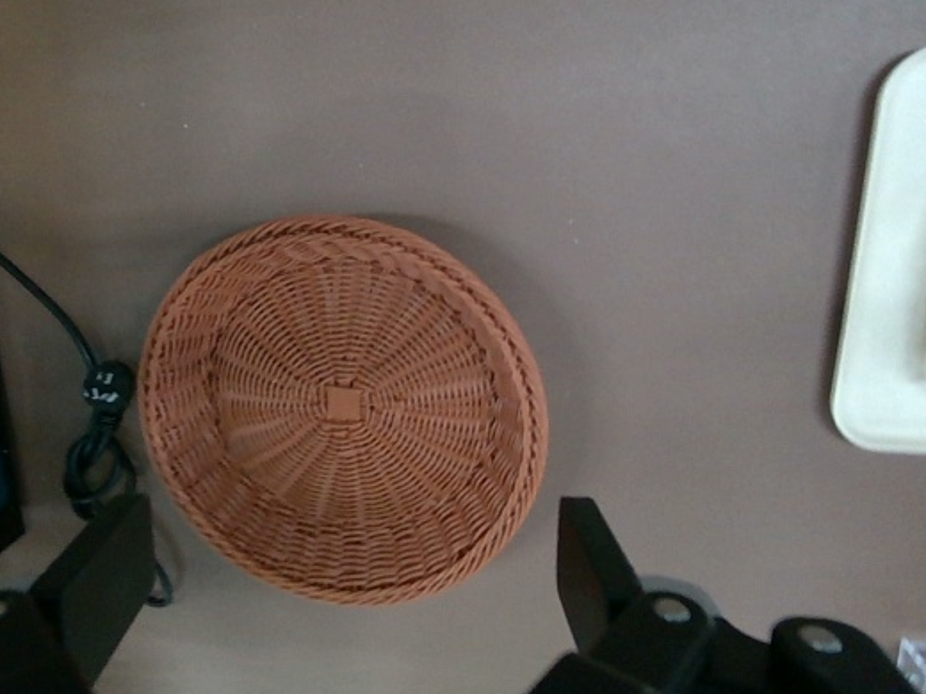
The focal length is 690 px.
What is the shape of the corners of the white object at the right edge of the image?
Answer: The visible corners of the white object are rounded.
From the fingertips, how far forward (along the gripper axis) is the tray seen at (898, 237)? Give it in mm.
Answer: 290 millimetres along the approach axis.
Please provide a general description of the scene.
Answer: An empty, reddish-brown woven basket rests on a plain greyish-brown surface, with part of a white object with rounded corners visible at the right edge. A dark cable lies to the left of the basket. Black gripper parts extend into view along the bottom of the image.
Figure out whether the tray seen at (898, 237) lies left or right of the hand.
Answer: It's right for the tray seen at (898, 237).
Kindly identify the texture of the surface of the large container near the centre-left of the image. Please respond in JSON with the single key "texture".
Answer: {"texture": "woven"}
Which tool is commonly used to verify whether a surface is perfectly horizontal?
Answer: A spirit level
